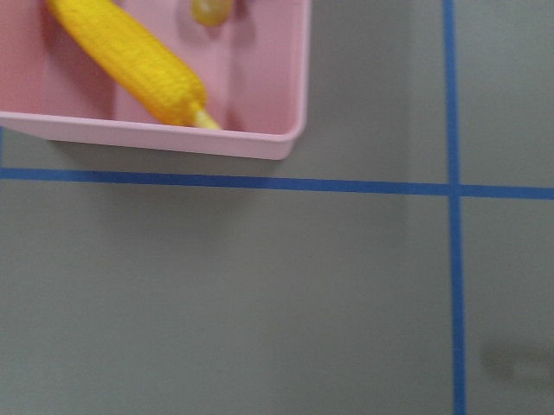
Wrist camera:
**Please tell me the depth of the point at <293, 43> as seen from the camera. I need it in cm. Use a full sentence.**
The distance between the lens and the point at <293, 43> is 34.8 cm.

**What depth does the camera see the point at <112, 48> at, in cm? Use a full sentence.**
The distance between the lens and the point at <112, 48> is 30.8 cm.

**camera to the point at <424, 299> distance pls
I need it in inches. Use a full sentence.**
The point at <424, 299> has a depth from the camera of 13.2 in.

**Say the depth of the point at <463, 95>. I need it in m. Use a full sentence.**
In this image, the depth of the point at <463, 95> is roughly 0.349 m.

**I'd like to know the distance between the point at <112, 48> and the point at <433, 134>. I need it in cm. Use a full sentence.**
Going straight from the point at <112, 48> to the point at <433, 134> covers 27.0 cm.

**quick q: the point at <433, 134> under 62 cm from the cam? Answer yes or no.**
Yes

